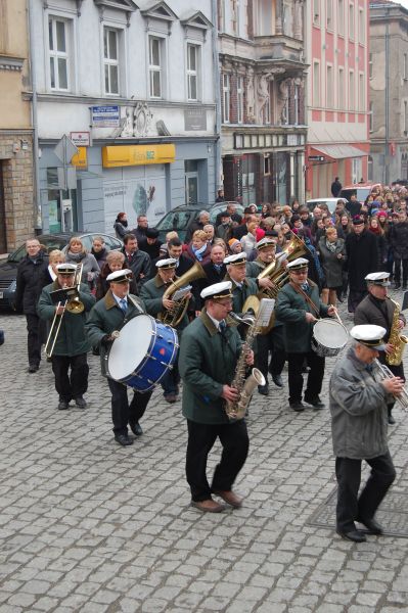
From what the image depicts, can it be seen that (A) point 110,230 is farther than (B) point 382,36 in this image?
No

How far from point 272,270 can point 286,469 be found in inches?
131

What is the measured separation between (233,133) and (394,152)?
107 ft

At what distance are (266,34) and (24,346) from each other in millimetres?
29636

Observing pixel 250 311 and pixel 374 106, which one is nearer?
pixel 250 311

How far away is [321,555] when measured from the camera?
702 cm

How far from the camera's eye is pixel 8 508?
8.16m

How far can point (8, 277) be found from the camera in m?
18.5

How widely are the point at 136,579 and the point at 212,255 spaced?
645 centimetres

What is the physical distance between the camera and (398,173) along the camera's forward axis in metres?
70.1

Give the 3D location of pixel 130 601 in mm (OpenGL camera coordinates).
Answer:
(-463, -1856, -6367)

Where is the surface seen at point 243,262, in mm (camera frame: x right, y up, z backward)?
(429, 478, -10875)

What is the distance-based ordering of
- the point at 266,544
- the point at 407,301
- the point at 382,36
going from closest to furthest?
the point at 266,544
the point at 407,301
the point at 382,36

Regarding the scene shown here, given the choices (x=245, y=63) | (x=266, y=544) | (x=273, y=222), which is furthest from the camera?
(x=245, y=63)

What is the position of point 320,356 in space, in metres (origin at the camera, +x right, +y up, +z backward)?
(1.24, -0.53, -10.75)

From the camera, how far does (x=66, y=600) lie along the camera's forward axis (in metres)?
6.40

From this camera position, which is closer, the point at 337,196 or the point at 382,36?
the point at 337,196

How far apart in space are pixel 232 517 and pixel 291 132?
38.1 metres

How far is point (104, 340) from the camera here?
9609 millimetres

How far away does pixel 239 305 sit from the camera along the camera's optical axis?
36.2 feet

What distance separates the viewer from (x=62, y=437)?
1024cm

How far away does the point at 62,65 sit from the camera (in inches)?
1029

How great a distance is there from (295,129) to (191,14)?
13188mm
